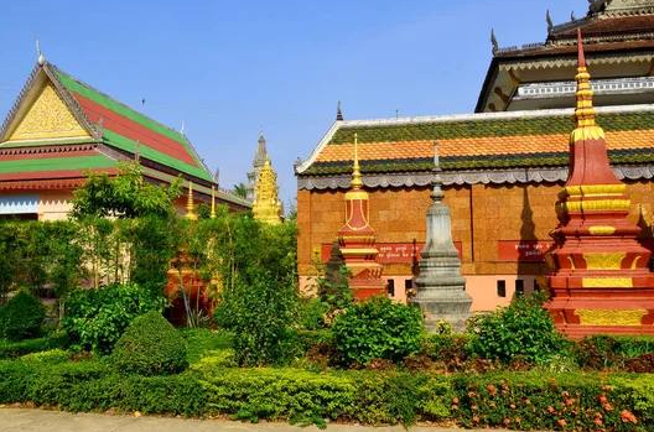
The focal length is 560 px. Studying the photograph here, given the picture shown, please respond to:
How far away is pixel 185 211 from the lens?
26.8m

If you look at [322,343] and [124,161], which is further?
[124,161]

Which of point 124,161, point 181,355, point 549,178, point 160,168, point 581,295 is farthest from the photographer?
point 160,168

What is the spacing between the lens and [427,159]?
15.6 meters

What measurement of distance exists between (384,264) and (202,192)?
15218mm

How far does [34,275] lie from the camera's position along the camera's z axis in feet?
42.2

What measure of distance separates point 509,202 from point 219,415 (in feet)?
35.2

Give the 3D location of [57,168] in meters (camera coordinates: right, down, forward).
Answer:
(-10.51, -1.84, 21.64)

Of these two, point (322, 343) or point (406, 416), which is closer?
point (406, 416)

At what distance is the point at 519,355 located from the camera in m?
7.55

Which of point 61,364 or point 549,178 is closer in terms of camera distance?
point 61,364

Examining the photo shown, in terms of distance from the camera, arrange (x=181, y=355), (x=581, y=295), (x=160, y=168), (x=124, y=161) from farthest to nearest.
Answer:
(x=160, y=168) → (x=124, y=161) → (x=581, y=295) → (x=181, y=355)

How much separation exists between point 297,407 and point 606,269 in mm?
6285

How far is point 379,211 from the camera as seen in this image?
1565 centimetres

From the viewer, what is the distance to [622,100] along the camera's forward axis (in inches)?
806

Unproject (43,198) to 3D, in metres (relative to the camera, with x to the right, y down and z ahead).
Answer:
(-11.03, -0.68, 21.61)

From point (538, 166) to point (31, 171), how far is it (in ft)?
60.6

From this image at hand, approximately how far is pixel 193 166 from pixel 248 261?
66.0 ft

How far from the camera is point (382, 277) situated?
15.2 metres

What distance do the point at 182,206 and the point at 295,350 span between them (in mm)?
19480

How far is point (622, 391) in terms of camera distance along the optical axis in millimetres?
6351

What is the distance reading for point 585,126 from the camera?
1125 centimetres

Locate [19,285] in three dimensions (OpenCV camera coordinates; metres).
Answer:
(-7.13, 1.61, 12.86)
